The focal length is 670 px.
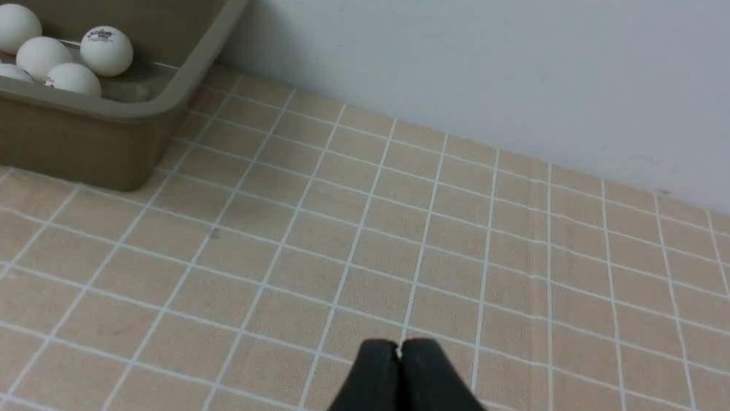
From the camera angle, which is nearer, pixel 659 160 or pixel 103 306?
pixel 103 306

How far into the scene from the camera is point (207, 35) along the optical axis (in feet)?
1.541

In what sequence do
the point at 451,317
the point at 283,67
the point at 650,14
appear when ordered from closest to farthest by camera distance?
the point at 451,317, the point at 650,14, the point at 283,67

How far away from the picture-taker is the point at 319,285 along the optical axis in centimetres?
43.6

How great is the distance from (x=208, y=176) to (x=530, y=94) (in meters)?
0.274

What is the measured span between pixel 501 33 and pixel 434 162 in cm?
11.7

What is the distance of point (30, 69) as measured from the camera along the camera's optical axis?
501mm

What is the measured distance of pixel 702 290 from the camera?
508 millimetres

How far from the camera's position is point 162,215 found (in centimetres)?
45.5

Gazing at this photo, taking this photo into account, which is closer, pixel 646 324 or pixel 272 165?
pixel 646 324

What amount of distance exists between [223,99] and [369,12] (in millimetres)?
143

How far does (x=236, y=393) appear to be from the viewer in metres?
0.365

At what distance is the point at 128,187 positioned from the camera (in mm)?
460

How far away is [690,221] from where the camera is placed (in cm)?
57.1

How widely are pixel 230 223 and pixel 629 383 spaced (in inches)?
11.19

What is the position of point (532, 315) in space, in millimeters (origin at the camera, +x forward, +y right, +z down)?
(453, 115, 75)

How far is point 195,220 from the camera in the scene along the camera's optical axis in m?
0.458

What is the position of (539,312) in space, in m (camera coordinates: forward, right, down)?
(0.457, 0.121, 0.074)

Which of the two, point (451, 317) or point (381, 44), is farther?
point (381, 44)

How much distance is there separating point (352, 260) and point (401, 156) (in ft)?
0.445

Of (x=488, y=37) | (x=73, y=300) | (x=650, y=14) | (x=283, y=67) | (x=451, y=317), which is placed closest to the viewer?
(x=73, y=300)

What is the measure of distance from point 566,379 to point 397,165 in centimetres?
21.8

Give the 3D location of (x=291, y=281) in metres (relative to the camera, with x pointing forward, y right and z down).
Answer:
(0.433, -0.048, 0.049)
